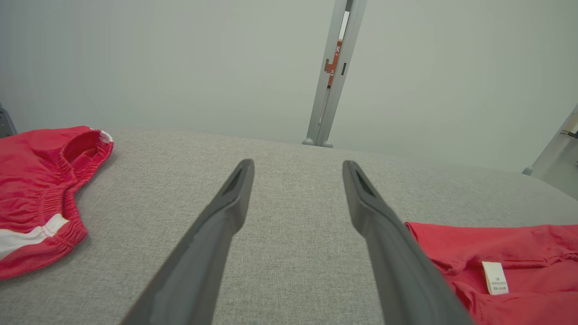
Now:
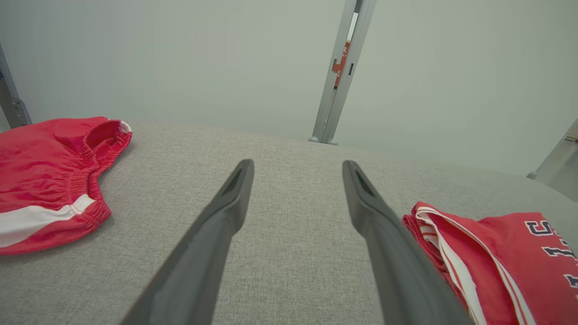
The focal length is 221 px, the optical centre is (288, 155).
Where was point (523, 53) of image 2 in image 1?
[516, 49]
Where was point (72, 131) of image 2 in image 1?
[50, 143]
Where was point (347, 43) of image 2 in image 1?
[338, 42]
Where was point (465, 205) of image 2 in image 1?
[465, 207]
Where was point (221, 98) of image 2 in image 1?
[212, 101]
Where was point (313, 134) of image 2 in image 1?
[307, 136]
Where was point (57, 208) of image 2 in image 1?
[27, 231]
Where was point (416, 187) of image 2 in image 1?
[413, 190]
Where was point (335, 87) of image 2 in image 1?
[328, 87]
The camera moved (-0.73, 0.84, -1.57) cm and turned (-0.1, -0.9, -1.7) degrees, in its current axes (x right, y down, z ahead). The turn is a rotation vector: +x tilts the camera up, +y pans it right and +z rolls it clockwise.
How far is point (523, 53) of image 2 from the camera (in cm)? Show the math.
Same point in image 1: (516, 49)
Lens distortion: too large to triangulate
Estimated depth ~ 64.7 cm
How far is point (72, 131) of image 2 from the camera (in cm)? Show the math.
Same point in image 1: (50, 143)
Lens distortion: too large to triangulate
Estimated depth ~ 31.3 cm
